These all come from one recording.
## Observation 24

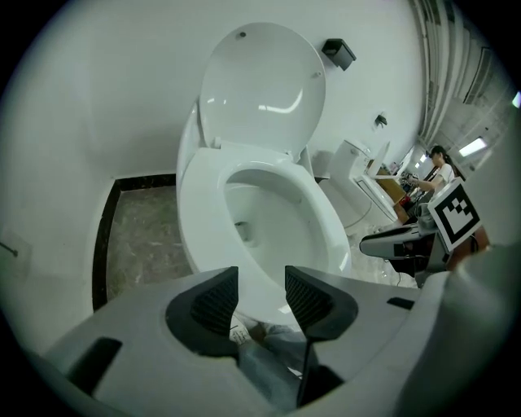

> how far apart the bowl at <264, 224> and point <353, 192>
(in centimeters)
80.3
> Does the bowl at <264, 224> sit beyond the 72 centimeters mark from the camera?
no
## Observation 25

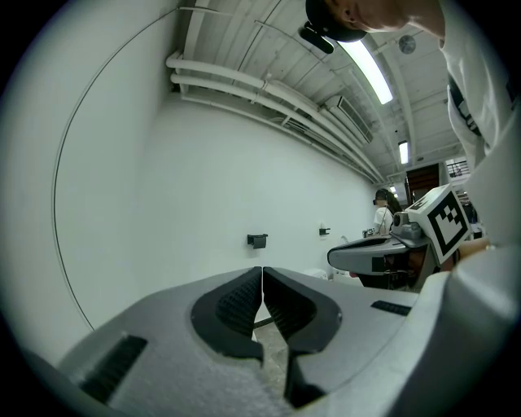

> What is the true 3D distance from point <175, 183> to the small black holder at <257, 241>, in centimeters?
87.6
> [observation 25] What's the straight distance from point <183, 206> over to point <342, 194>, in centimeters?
256.3
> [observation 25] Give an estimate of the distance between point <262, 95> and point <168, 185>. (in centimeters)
131.1
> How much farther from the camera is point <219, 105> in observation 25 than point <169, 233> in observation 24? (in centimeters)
58.9
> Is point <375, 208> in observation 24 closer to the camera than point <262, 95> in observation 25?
yes
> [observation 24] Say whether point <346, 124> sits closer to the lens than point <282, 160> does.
no
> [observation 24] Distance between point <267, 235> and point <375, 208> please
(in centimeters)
82.6
